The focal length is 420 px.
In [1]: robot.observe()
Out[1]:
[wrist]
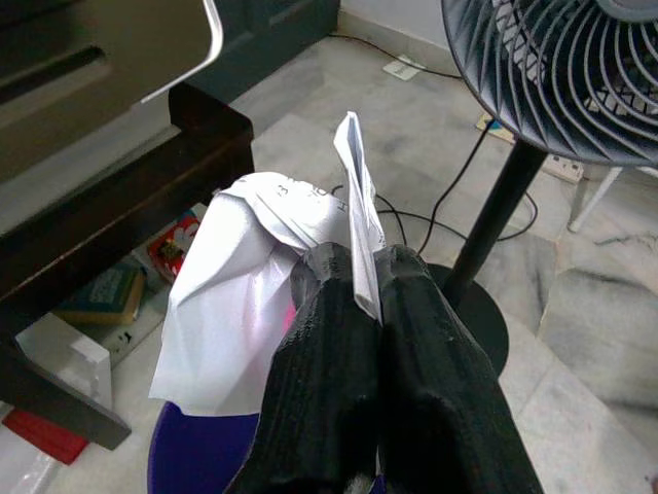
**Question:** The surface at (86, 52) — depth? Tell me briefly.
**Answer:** 31.3 centimeters.

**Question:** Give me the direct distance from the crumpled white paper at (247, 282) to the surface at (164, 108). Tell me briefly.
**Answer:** About 41.2 centimeters apart.

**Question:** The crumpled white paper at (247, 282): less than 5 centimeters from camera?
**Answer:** nope

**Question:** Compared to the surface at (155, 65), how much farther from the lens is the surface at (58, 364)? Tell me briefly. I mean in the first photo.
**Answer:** Looks like 24.6 centimeters.

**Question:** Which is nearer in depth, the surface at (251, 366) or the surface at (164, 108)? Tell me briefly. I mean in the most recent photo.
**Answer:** The surface at (251, 366), it seems.

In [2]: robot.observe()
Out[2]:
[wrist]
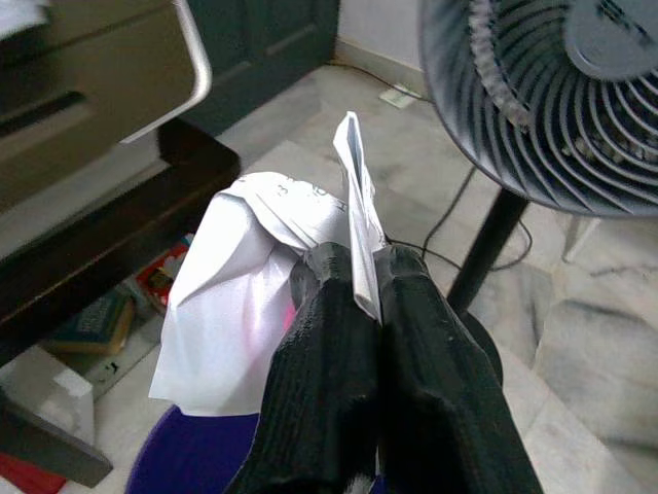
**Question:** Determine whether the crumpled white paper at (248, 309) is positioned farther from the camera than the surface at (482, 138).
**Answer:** nope

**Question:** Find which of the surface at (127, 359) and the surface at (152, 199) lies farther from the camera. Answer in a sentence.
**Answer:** The surface at (127, 359) is further away.

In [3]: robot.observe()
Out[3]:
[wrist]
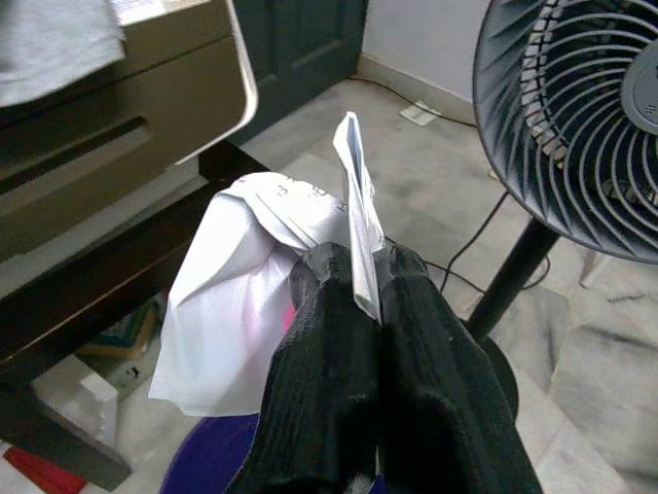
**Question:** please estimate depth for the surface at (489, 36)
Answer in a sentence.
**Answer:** The camera is 29.1 centimeters from the surface at (489, 36).

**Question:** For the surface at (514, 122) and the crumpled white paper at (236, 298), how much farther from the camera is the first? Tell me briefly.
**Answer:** Estimated 20.2 centimeters.

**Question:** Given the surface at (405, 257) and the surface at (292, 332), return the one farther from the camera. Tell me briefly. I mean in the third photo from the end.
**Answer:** The surface at (405, 257), by depth.

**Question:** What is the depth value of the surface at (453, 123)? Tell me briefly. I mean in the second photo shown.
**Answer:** Roughly 32.1 centimeters from the viewpoint.

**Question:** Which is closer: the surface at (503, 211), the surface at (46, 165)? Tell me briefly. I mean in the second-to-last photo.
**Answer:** Closer: the surface at (46, 165)

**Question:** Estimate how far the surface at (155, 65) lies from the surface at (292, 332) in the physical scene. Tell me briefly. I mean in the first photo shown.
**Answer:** 37.6 centimeters

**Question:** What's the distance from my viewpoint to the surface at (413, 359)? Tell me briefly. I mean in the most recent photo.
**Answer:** Roughly 6.1 centimeters.

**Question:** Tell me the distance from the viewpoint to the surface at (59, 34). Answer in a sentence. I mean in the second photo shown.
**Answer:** The camera is 28.6 centimeters from the surface at (59, 34).

